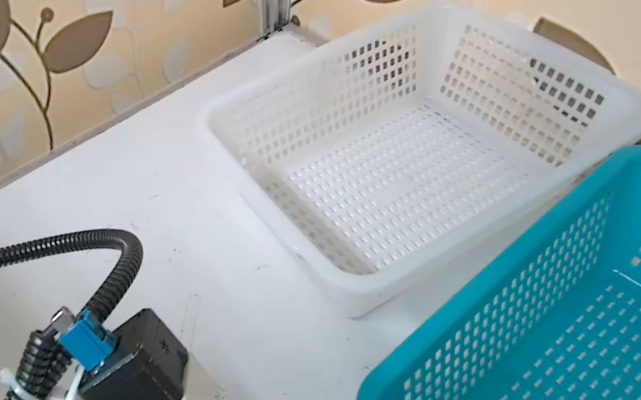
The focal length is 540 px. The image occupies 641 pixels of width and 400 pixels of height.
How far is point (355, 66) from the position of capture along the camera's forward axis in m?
0.675

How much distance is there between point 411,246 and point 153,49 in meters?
0.440

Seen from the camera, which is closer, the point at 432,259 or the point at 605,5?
the point at 432,259

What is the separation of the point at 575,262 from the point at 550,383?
0.315ft

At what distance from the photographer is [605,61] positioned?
23.48 inches

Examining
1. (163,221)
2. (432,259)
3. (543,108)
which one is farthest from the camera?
(543,108)

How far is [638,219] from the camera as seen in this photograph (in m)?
0.540

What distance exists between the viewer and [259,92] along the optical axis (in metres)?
0.606

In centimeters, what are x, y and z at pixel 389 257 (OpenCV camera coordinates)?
(6.0, 5.4, 56.7)

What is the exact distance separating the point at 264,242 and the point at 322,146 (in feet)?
0.494

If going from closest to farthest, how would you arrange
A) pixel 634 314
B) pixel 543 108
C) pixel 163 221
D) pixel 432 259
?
1. pixel 432 259
2. pixel 634 314
3. pixel 163 221
4. pixel 543 108

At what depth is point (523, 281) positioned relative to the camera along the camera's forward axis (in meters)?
0.454

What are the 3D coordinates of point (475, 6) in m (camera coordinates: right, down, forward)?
(0.150, -0.188, 0.641)

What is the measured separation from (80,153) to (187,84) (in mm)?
189

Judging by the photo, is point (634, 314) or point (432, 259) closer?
point (432, 259)

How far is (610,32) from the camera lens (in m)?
0.581

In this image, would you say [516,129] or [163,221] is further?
[516,129]

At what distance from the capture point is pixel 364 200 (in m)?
0.617

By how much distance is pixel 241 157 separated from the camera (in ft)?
2.031

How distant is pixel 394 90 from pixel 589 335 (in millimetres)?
326

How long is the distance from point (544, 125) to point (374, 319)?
0.888 ft

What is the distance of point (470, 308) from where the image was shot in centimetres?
40.6

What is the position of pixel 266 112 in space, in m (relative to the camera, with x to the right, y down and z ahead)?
(-0.066, -0.091, 0.623)
